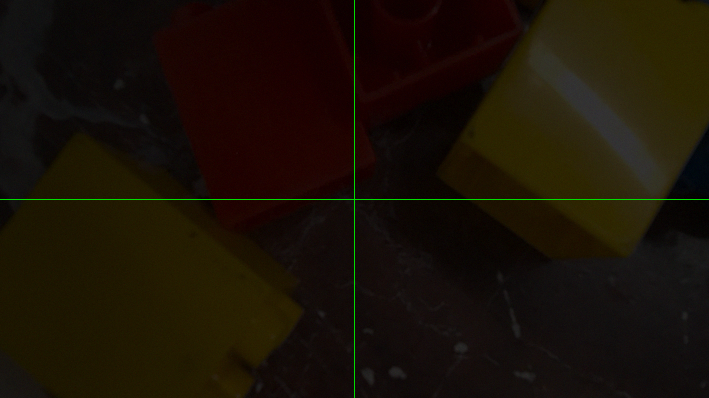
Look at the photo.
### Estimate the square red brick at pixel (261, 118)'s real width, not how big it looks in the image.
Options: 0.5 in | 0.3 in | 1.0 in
1.0 in

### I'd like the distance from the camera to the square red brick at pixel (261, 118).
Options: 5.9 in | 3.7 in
3.7 in

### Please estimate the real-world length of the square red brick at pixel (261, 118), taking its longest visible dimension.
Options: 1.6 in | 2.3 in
1.6 in

